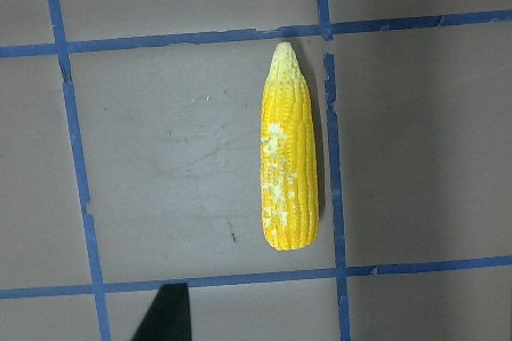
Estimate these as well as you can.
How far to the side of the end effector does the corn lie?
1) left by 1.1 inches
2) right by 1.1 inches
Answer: 1
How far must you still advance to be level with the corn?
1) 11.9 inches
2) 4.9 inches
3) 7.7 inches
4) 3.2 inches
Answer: 1
